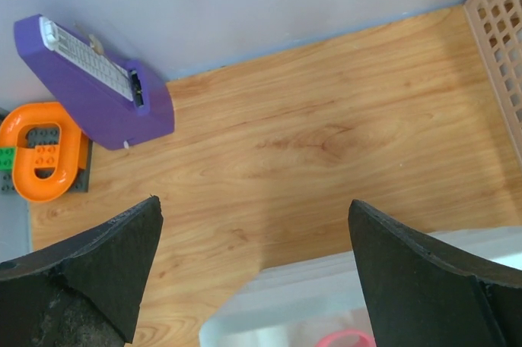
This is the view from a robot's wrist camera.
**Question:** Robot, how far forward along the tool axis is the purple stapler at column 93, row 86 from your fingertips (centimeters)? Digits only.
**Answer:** 20.1

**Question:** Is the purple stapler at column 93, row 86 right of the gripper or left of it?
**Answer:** left

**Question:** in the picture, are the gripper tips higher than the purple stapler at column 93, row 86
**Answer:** no

